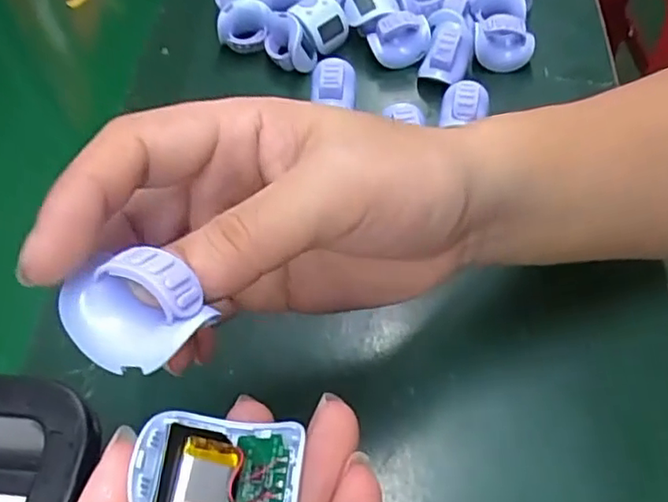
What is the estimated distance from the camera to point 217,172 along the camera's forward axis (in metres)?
0.199

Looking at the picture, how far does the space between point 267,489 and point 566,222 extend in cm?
16.7

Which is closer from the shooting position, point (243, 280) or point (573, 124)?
point (243, 280)

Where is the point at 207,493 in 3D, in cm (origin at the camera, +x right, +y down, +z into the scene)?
(-3.2, 6.1, 15.3)

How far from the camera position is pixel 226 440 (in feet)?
0.539

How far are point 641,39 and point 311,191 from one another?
1108 mm

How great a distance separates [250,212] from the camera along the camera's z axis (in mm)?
180

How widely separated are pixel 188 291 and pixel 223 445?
0.042 metres

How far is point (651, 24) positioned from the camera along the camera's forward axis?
106.0 centimetres

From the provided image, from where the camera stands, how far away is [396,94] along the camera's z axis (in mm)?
447

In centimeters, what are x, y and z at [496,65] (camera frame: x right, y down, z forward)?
(11.2, -12.7, 42.3)

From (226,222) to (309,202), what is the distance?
2.5cm

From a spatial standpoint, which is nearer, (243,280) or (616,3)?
(243,280)

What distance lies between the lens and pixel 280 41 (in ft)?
1.414

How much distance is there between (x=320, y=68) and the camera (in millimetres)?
401

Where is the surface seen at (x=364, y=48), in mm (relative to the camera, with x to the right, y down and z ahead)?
(21, -140, 426)

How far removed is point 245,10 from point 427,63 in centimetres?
13.1

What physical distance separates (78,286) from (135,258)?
0.058 feet

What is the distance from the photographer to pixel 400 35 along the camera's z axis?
420mm

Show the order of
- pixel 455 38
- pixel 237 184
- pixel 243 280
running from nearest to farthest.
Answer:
pixel 243 280 → pixel 237 184 → pixel 455 38

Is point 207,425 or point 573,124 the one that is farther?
point 573,124

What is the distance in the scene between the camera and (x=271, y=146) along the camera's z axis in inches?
7.74

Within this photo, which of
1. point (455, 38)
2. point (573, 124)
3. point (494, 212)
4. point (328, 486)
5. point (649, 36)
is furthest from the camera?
point (649, 36)
